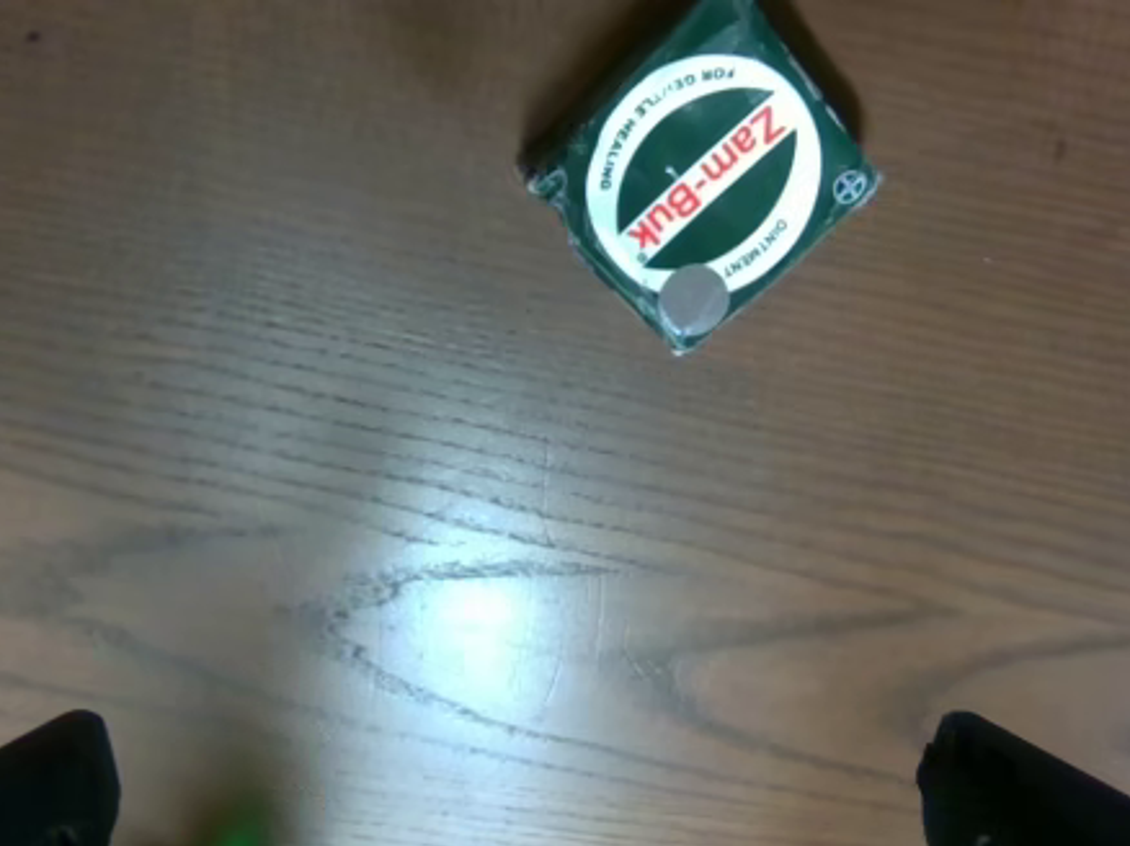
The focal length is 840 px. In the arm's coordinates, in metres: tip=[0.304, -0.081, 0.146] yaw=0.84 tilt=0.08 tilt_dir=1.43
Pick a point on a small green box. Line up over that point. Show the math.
Small green box: at (703, 179)
Where the gripper would land: (475, 361)
Offset right in the picture ≈ 0.054 m
Offset up in the picture ≈ 0.052 m
Picture right, in the arm's axes = (cos(yaw), sin(yaw)) = (cos(0.84), sin(0.84)) = (0.667, 0.745)
Picture up, in the arm's axes = (-sin(yaw), cos(yaw)) = (-0.745, 0.667)
Move = offset right * picture right + offset up * picture up = 0.054 * (0.667, 0.745) + 0.052 * (-0.745, 0.667) = (-0.003, 0.075) m
Goal = tip + move = (0.304, -0.081) + (-0.003, 0.075) = (0.301, -0.006) m
Distance to move = sqrt((-0.003)^2 + 0.075^2) = 0.075 m
Lined up to begin with (within 0.02 m)? 0.075 >= 0.02, so no
